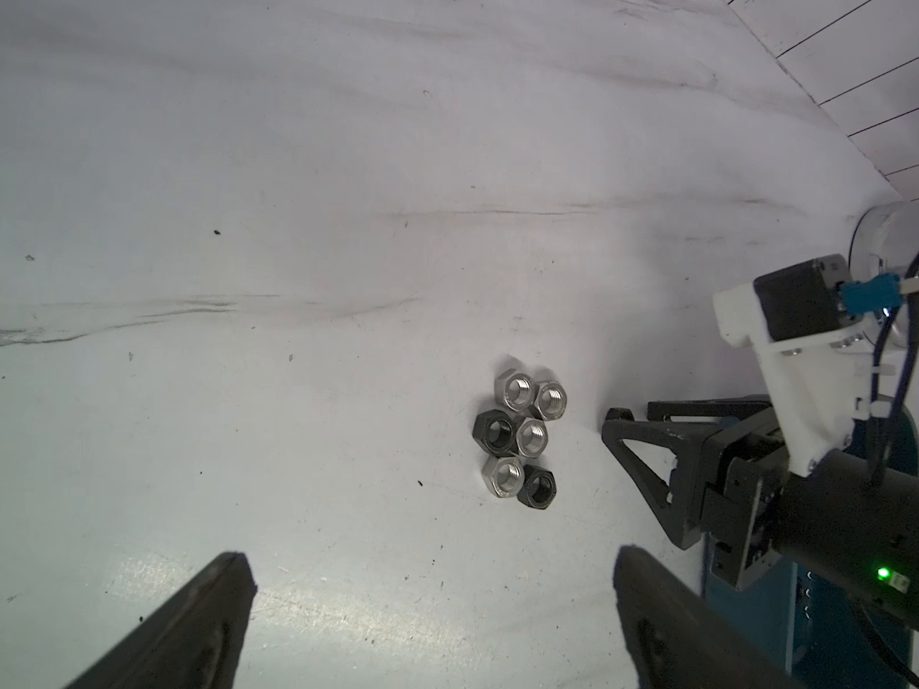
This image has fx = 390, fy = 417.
### Report the distance the black nut located at (495, 429) lies ahead of the fingertips along the gripper's heading.
0.137 m

### Tell me how far the end effector's fingertips are from the shiny hexagonal nut located at (514, 388).
0.174 m

### Follow the gripper's pointing line: does it get within 0.05 m of the black nut located at (495, 429)? Return a boolean.
false

